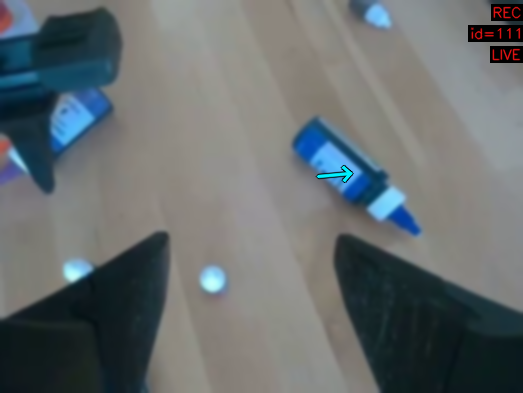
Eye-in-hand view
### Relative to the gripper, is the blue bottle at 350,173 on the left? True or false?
false

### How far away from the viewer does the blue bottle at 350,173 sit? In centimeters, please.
around 27.3 cm

